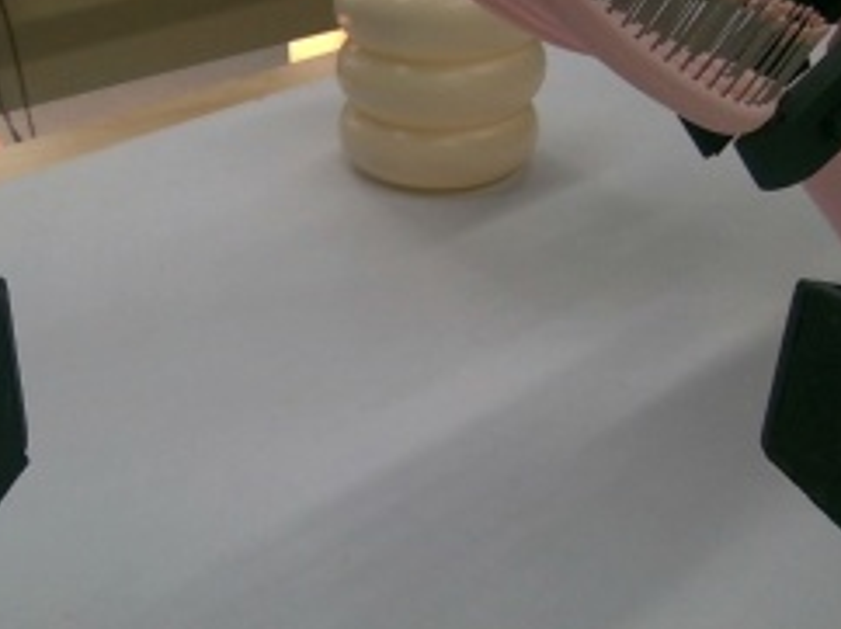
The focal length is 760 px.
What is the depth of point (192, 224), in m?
0.373
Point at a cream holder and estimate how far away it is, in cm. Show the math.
Location: (443, 71)
Endpoints: (338, 69), (543, 69)
Size in pixels = 543 - 338 = 205 px
Real size ≈ 9.7 cm
Distance = focal length * real size / size in pixels = 760 * 9.7 / 205 = 36.0 cm
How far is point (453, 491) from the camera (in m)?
0.228
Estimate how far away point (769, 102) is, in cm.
18.7
